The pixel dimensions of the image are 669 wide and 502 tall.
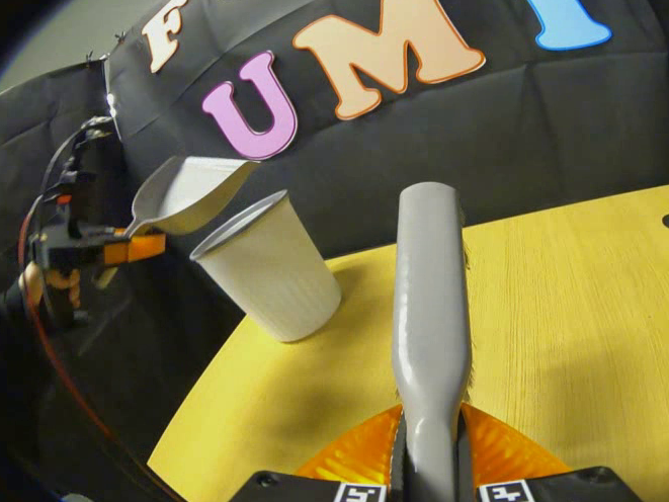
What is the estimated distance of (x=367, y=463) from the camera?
82mm

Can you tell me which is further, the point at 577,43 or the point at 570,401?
the point at 577,43

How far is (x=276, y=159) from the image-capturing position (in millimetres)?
781

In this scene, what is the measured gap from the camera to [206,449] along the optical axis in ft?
1.26

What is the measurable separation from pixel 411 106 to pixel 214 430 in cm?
74.4

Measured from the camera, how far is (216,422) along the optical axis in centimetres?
43.2

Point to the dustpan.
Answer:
[184, 192]

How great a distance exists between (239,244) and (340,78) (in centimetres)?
45.2

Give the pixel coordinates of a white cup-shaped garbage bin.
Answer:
(271, 270)

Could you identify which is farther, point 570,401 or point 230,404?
point 230,404

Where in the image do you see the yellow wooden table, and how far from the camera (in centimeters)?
[640,356], 19.0 centimeters

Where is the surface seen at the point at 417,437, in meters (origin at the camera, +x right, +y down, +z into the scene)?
(0.022, 0.069, 0.087)

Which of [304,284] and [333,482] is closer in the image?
[333,482]

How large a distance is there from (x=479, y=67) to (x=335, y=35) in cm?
31.2

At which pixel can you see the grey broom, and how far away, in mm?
(428, 295), 114 mm

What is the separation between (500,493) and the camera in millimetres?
51

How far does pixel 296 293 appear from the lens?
0.49 meters

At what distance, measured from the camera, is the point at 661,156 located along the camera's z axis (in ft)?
1.26

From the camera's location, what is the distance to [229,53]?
67.6 cm

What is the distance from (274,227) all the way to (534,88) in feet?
1.77

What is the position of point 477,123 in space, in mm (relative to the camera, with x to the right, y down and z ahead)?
(259, -287, 543)
